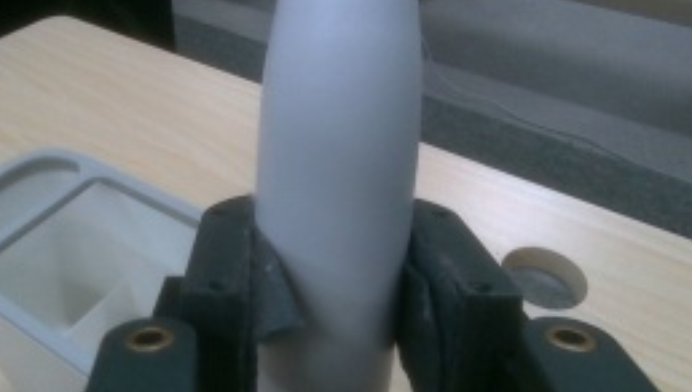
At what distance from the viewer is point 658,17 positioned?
1.448m

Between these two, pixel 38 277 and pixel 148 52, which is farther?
pixel 148 52

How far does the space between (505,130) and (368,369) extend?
163.2 centimetres

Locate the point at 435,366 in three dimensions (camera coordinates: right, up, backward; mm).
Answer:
(12, -23, -81)

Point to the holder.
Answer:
(54, 251)

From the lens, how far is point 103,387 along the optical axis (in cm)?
5.8

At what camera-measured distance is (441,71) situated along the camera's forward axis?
1867 mm

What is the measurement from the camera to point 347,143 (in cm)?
8.2

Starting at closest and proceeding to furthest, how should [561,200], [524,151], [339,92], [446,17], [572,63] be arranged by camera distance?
[339,92]
[561,200]
[524,151]
[572,63]
[446,17]

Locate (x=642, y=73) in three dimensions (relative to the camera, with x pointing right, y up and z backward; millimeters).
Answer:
(905, 377, -1933)

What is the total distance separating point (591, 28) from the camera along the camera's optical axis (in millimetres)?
2151

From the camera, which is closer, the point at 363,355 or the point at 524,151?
the point at 363,355

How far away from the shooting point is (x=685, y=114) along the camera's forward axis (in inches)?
70.32

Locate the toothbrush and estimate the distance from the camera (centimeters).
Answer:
(336, 191), 8.4 centimeters

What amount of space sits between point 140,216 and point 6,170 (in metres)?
0.062

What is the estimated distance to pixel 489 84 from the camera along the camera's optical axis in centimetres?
183.1

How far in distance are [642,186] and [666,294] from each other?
127.4cm

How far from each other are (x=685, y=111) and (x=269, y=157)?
197.6 centimetres

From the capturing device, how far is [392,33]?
0.264 ft
